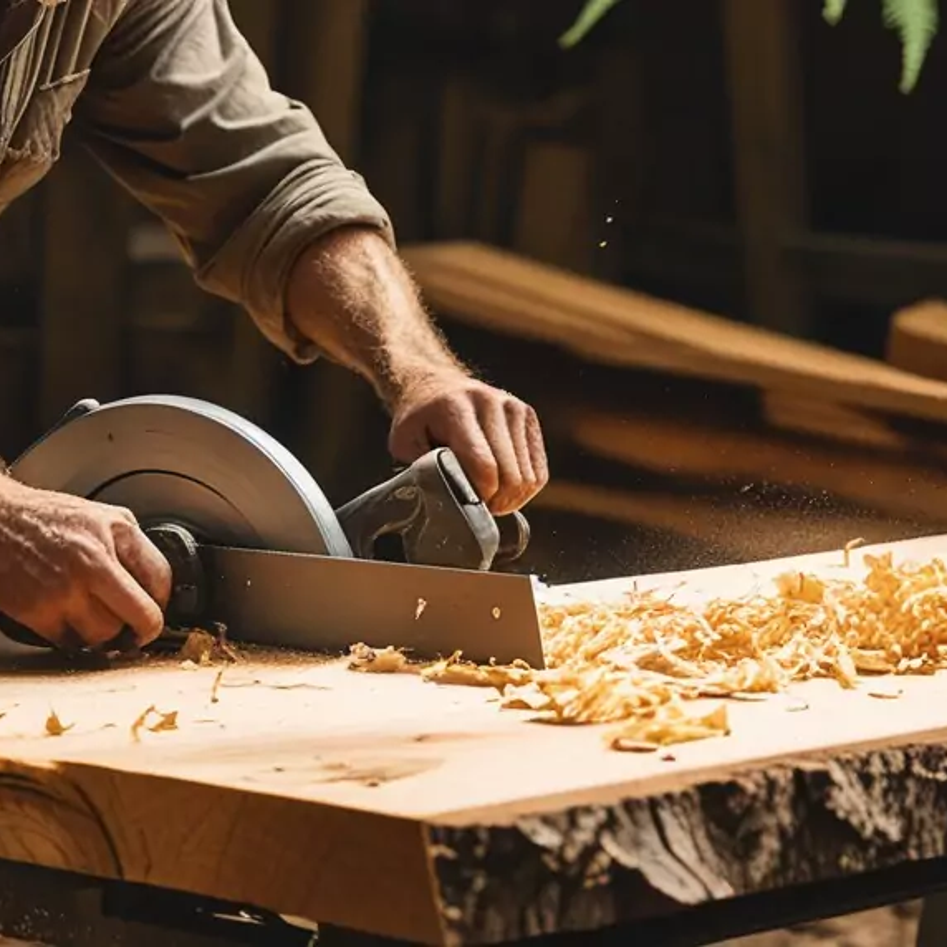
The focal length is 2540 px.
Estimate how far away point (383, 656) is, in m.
2.434
